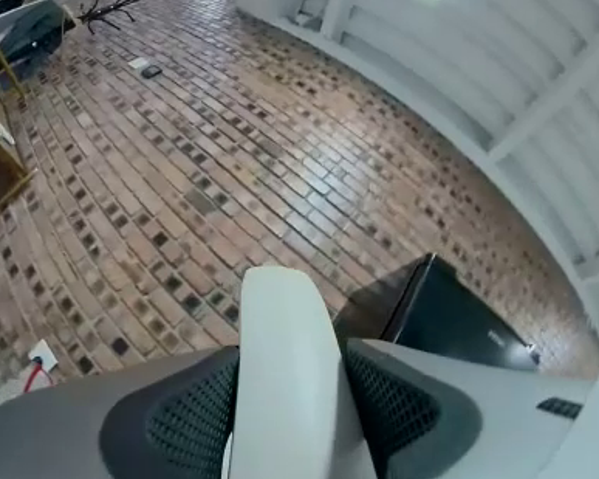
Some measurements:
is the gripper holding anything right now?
no, it doesn't look like it's holding anything.
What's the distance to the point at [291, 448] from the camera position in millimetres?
76
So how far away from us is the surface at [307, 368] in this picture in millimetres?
104
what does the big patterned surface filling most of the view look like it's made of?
it looks like it's made of brick, in reddish-brown tones with darker pieces mixed in.
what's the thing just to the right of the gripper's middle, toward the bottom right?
it's a black, boxy object with a flat, dark front, maybe a monitor or an appliance.
